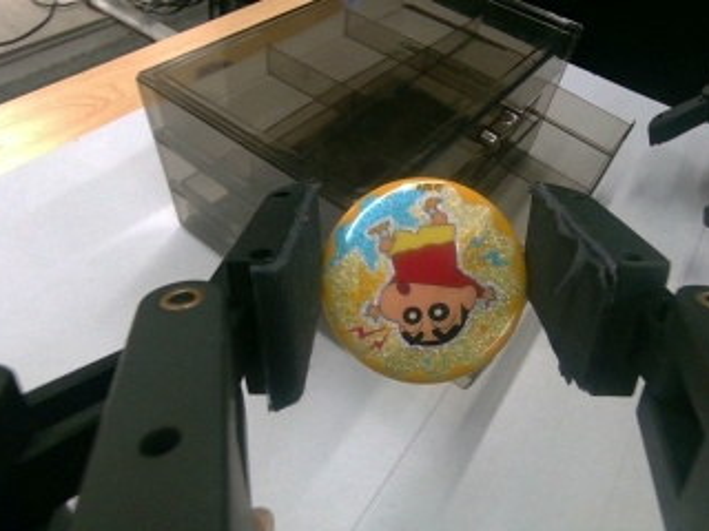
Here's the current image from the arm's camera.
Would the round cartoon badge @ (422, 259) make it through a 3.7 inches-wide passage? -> yes
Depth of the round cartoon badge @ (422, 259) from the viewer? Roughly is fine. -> about 4 inches
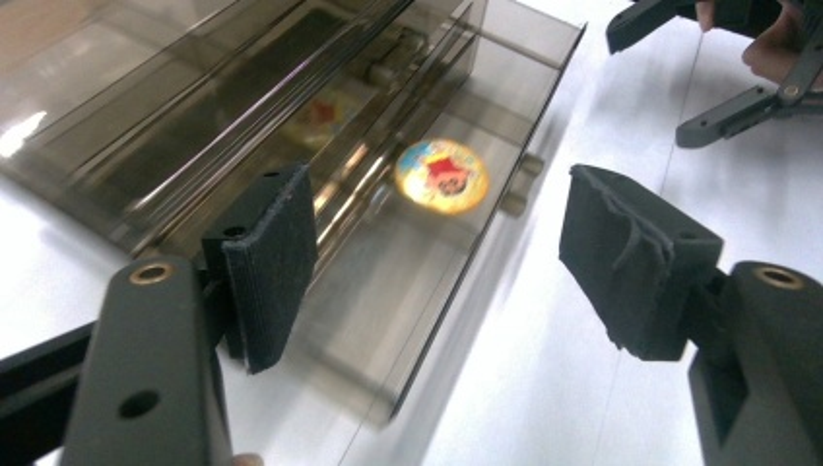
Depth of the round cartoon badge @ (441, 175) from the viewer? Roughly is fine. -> about 8 inches
